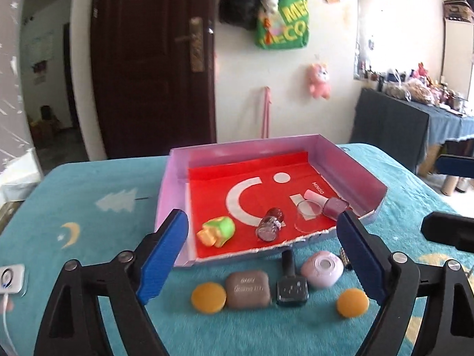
What's the actual width across the green toy @ (218,232)? Reply in plain English.
I'd put it at 1.4in.

In this picture, how far from the camera is the dark-clothed side table @ (415,127)? Reply in plain English.
That's 39.7in.

Estimate depth: the dark door @ (155,44). Reply in plain English.
Roughly 33.5in.

closer to camera: the pink round case @ (322,268) or the dark red cap @ (269,228)? Reply in plain English.
The pink round case, I think.

Is the pink box @ (353,173) or is the brown case @ (248,289) the farther one from the camera? Reply in plain English.
The pink box sits farther back.

